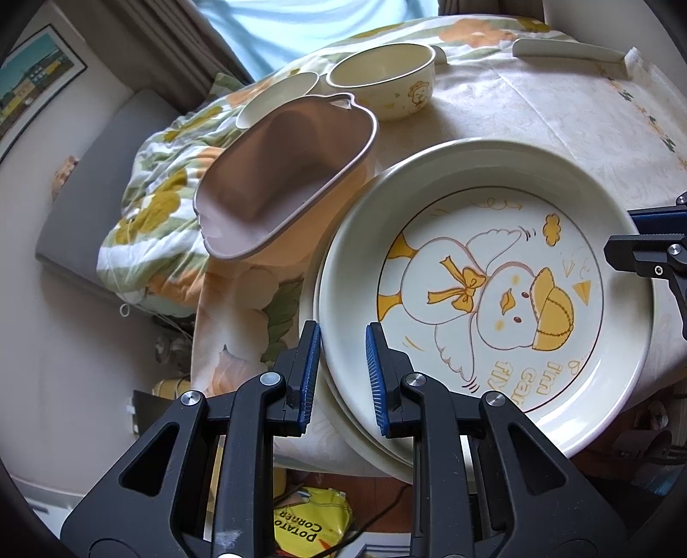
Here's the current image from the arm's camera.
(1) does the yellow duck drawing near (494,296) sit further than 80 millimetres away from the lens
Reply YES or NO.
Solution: YES
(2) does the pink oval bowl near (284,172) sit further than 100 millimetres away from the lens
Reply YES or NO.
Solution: YES
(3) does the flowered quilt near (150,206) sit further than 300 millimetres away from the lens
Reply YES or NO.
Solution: YES
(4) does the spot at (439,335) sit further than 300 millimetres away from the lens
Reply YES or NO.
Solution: NO
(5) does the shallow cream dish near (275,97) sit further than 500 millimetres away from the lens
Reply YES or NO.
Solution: NO
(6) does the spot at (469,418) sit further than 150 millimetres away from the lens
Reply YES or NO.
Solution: NO
